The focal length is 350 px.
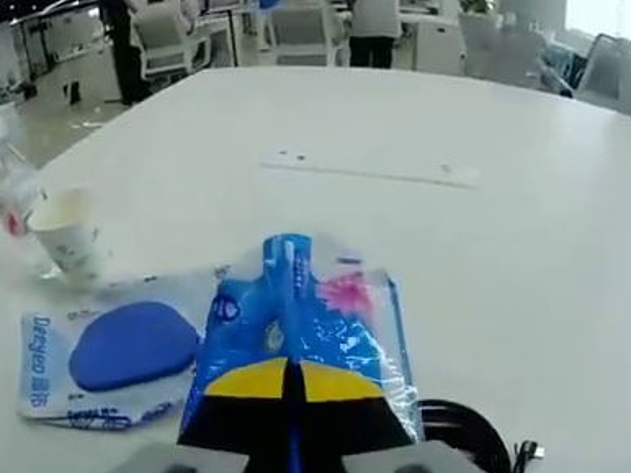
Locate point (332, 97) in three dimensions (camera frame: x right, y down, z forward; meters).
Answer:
(0.039, -0.292, 0.688)

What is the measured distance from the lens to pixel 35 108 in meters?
3.964

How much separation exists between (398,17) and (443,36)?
49.3 centimetres

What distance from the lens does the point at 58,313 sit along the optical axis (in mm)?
256

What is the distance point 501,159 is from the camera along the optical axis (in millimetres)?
465

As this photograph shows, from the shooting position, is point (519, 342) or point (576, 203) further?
point (576, 203)

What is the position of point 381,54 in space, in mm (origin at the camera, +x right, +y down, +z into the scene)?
(541, -1416, 2422)

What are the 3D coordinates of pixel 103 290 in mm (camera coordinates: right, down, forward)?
(-188, 52, 266)

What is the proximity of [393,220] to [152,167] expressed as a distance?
0.358 meters

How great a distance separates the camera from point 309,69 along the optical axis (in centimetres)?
89.3

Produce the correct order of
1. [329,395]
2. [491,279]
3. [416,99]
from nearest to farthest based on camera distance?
[329,395]
[491,279]
[416,99]

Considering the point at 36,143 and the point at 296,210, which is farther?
the point at 36,143

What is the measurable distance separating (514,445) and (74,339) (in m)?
0.346

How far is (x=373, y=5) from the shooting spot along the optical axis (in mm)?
2145

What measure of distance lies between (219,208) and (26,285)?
252 millimetres

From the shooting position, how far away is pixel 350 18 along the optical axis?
227.9cm

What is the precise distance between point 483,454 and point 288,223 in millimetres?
282

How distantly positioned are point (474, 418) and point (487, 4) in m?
3.650

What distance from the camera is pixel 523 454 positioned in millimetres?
155

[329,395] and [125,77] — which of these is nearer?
[329,395]

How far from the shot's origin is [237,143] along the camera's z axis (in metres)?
0.525

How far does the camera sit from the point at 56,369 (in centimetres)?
20.8

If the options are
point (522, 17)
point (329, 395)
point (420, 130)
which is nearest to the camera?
point (329, 395)
